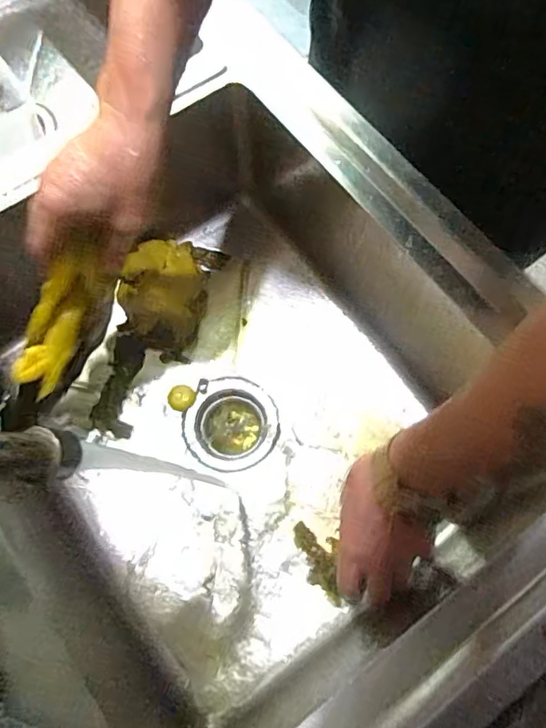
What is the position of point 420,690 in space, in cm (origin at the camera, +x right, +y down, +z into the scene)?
(10.3, 22.8, 37.8)

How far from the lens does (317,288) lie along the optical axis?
2.313ft

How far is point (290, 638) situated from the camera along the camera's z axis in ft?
1.84

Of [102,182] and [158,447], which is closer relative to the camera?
[102,182]

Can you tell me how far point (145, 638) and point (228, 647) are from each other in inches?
3.35

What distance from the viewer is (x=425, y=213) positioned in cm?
50.3

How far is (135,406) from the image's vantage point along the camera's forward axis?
0.66 metres

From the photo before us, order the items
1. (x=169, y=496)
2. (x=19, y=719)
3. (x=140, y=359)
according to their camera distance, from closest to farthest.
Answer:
1. (x=19, y=719)
2. (x=169, y=496)
3. (x=140, y=359)

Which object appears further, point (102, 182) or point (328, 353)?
point (328, 353)

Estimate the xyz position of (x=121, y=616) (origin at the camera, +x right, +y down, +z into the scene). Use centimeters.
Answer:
(-15.5, 25.9, 55.8)

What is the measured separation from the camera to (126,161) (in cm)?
40.1

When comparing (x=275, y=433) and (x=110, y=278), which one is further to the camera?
(x=275, y=433)

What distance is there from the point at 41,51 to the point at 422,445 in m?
0.84

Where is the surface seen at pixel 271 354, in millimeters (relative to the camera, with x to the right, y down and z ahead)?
(-3, -13, 681)

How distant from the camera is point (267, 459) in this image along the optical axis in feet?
2.07

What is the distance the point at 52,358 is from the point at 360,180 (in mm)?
338

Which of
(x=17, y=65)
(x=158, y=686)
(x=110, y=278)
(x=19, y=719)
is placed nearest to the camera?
(x=19, y=719)

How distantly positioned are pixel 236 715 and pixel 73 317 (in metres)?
0.41

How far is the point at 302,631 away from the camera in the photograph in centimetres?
56.3

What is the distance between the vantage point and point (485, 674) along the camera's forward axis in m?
0.38

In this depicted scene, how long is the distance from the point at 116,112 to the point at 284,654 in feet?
1.70

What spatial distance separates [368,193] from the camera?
0.52m

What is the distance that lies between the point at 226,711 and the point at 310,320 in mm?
438
